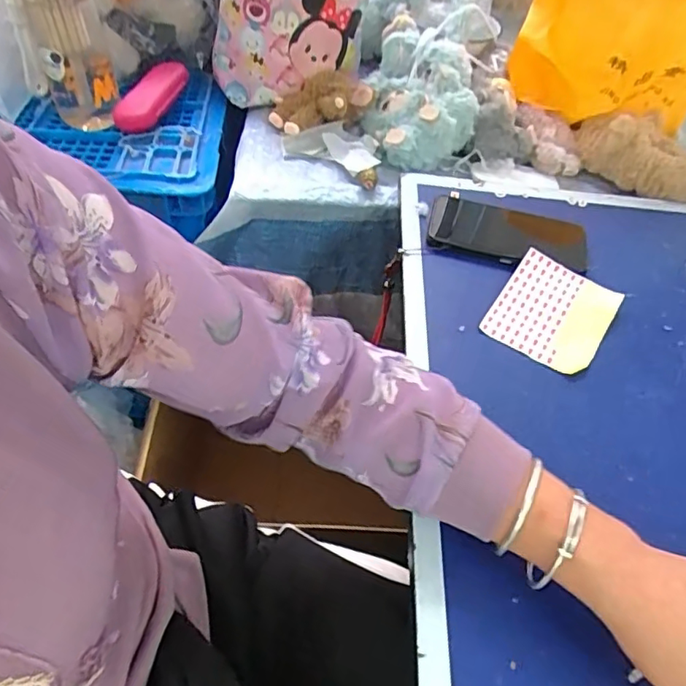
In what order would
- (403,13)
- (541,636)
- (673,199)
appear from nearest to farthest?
(541,636) → (673,199) → (403,13)

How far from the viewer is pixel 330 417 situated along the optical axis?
355 mm

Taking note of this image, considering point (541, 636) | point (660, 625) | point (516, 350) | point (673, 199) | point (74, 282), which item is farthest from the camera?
point (673, 199)

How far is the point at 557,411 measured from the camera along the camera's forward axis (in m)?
0.45

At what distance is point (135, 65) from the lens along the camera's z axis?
0.72 meters

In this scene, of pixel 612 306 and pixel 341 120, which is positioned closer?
pixel 612 306

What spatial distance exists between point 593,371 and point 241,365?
327mm

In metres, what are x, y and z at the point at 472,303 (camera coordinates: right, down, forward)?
(0.123, -0.037, 0.520)

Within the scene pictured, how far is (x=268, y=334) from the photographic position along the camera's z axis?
0.32 m

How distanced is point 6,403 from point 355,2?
0.63 meters

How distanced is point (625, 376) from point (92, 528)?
0.43 metres

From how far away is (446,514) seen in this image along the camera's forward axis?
0.35 m

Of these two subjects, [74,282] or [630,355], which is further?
[630,355]

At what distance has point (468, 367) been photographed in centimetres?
48.2

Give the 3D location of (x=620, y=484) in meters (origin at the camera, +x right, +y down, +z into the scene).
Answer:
(0.213, 0.109, 0.418)

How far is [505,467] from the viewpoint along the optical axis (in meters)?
0.35

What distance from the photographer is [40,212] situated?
218mm

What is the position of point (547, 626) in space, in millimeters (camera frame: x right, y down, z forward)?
(129, 179, 344)

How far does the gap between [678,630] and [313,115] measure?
0.64 meters

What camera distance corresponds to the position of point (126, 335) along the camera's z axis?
0.26 metres

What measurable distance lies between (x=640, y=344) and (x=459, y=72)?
15.36 inches

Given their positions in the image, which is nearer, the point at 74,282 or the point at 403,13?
the point at 74,282

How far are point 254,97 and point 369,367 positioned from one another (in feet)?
1.65
